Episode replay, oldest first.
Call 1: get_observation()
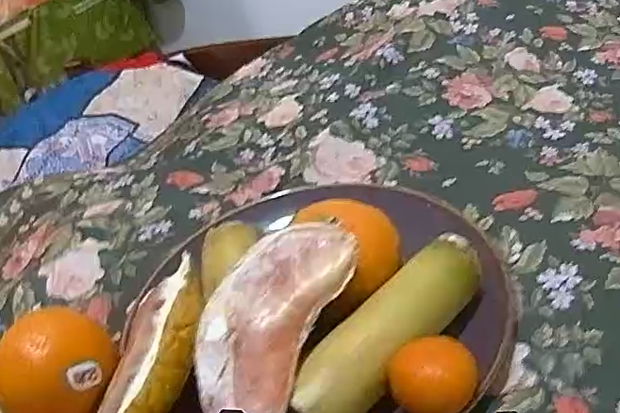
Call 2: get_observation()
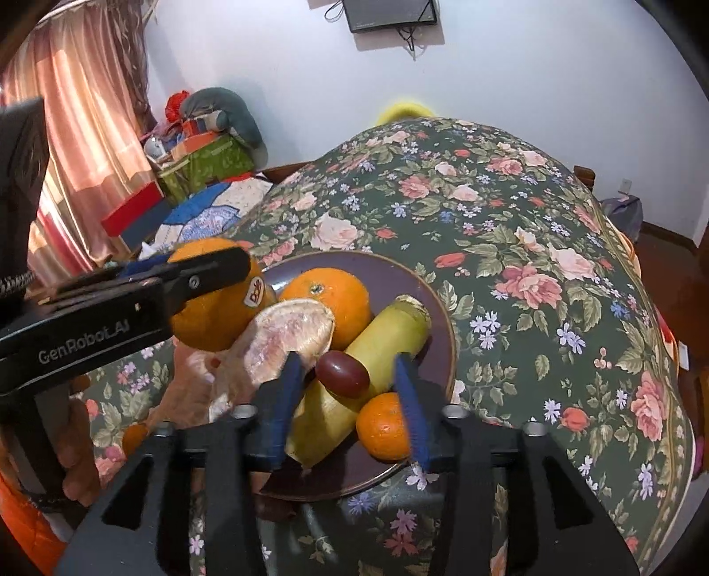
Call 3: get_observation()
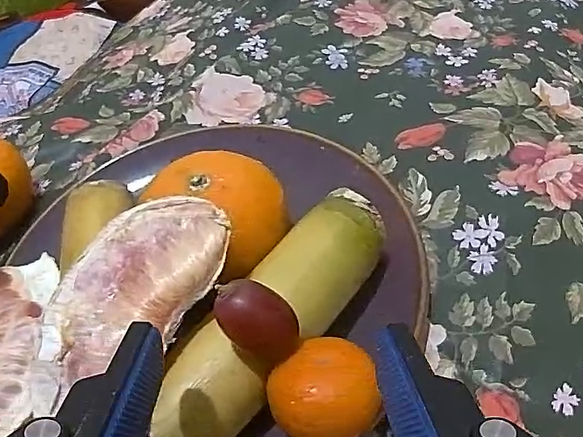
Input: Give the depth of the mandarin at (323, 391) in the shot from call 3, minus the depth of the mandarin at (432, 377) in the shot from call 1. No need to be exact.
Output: -0.08m
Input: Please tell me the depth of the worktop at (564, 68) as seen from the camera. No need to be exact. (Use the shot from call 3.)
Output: 0.28m
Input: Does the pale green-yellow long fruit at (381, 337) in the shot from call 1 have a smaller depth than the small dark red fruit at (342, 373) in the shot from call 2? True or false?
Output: false
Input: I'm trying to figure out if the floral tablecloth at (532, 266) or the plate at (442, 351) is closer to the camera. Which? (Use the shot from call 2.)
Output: the plate
